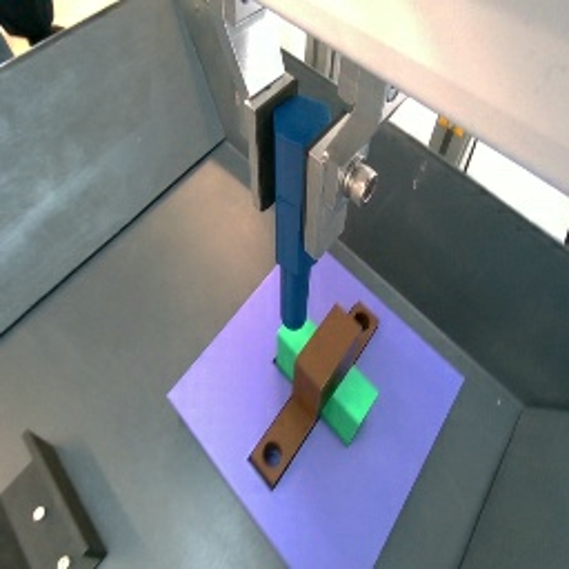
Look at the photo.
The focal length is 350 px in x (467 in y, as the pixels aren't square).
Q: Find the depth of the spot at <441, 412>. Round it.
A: That's 36 cm.
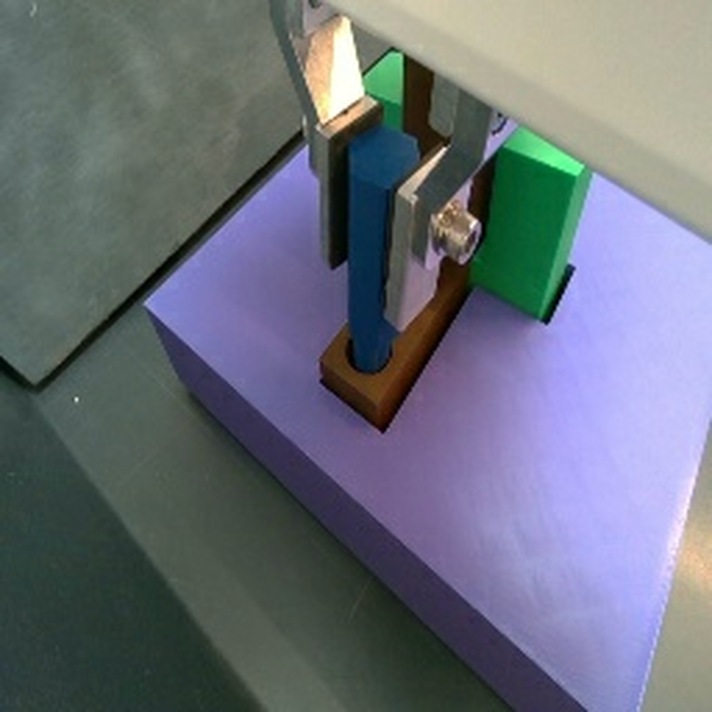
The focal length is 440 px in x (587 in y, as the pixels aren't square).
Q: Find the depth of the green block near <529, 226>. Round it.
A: That's 17 cm.
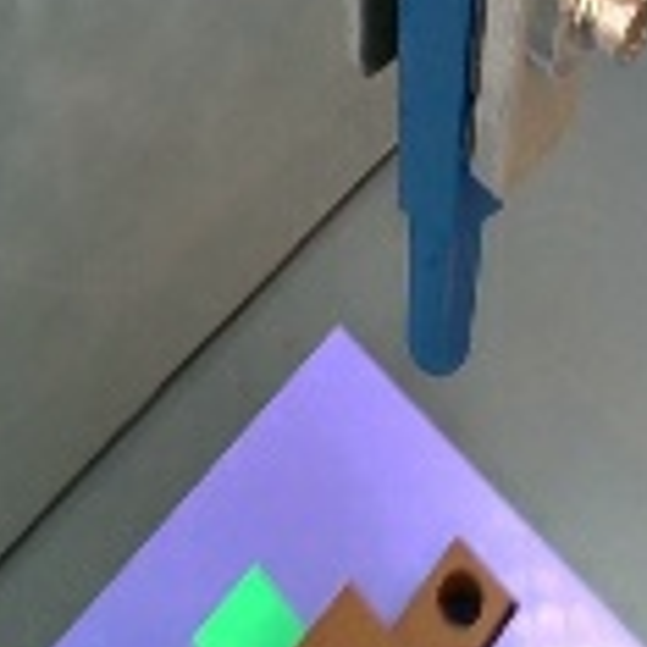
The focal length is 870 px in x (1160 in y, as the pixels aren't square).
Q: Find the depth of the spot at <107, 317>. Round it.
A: That's 46 cm.
